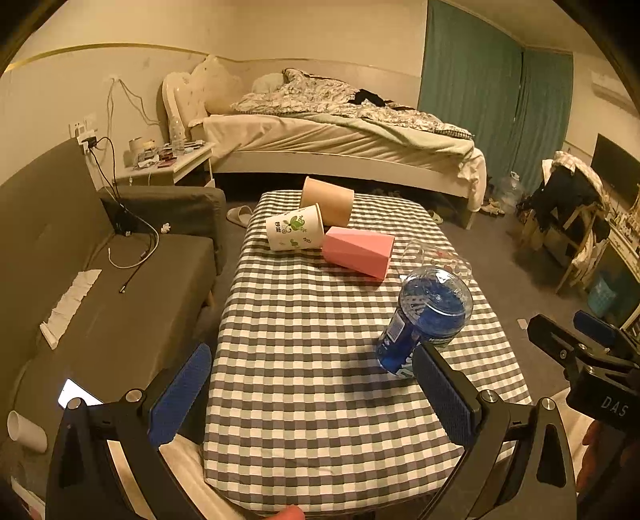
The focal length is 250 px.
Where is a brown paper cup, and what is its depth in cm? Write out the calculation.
Position in the image: (328, 198)
Endpoints: (301, 197), (351, 212)
Apparent size = √((351 − 301)² + (212 − 197)²) = 52 px
Physical size ≈ 8.6 cm
Distance from the camera = focal length × physical size ÷ apparent size = 250 × 8.6 ÷ 52 = 41.3 cm
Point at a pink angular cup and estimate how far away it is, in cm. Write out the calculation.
Position in the image: (358, 250)
Endpoints: (352, 270), (361, 230)
Apparent size = √((361 − 352)² + (270 − 230)²) = 41 px
Physical size ≈ 5.6 cm
Distance from the camera = focal length × physical size ÷ apparent size = 250 × 5.6 ÷ 41 = 34.1 cm
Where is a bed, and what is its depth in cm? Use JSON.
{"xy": [340, 136], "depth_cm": 123.1}
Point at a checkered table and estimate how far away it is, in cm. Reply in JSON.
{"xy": [312, 360], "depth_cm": 25.0}
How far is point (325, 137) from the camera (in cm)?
123.8
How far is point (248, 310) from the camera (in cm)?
29.1
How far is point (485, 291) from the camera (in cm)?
107.9
